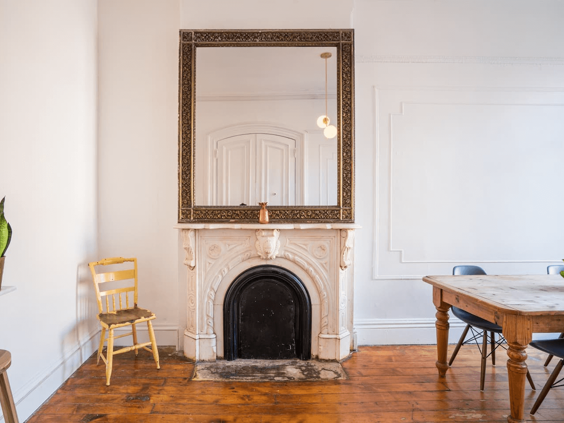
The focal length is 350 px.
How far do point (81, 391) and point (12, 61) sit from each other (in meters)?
2.47

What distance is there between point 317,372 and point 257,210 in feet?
5.16

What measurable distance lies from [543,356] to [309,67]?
368 centimetres

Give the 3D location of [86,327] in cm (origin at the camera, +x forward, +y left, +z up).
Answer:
(338, 190, -113)

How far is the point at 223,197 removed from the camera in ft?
11.1

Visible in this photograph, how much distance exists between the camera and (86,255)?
3.39 metres

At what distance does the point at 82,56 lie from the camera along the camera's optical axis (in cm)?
329

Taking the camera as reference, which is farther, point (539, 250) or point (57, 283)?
point (539, 250)

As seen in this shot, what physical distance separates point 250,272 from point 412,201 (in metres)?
1.91

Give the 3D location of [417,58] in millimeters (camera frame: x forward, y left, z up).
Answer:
(3787, -1456, 1651)

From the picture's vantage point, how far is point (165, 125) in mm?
3663

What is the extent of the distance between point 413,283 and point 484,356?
1098 mm

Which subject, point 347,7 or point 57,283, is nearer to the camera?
point 57,283

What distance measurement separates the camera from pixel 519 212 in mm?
3875

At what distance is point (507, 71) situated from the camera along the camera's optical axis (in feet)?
12.6

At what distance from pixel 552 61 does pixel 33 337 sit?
5590mm

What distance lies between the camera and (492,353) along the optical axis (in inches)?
123

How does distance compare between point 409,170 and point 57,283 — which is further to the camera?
point 409,170

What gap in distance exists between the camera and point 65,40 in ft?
9.84

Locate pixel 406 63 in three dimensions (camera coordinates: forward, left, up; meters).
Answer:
(3.79, -1.35, 1.60)

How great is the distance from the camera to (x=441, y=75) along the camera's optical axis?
12.5 ft
